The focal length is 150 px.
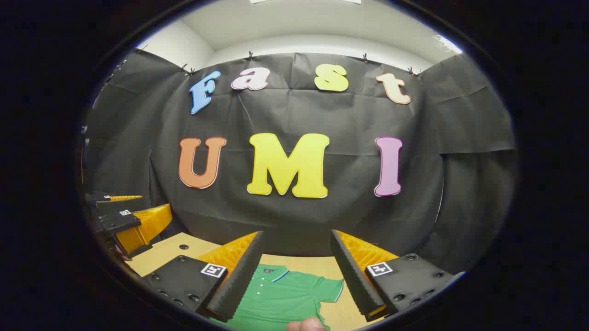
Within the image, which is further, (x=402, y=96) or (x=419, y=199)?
(x=402, y=96)

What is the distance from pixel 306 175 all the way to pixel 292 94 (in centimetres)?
47.3

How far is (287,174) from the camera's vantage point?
628 mm

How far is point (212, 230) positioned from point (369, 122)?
3.293 ft

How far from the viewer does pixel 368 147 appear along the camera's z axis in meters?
0.608

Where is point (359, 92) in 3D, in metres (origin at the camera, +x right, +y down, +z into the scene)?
(0.359, -0.485, 0.664)

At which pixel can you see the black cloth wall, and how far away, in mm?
[294, 216], 608 mm

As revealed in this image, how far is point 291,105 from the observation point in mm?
668

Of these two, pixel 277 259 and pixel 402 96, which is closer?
pixel 277 259

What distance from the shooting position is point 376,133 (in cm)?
61.3

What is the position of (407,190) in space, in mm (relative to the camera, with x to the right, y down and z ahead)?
(556, 119, 568)

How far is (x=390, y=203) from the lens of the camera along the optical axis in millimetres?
577

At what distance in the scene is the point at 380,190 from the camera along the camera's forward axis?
0.579 meters

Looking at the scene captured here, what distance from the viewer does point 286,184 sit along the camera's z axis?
2.050 feet

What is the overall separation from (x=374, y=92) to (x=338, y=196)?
0.698 metres

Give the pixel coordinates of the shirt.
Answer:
(281, 297)

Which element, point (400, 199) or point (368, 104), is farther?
point (368, 104)

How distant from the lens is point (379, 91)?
651 mm

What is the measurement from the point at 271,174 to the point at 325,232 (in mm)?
383

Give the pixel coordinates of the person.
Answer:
[306,325]
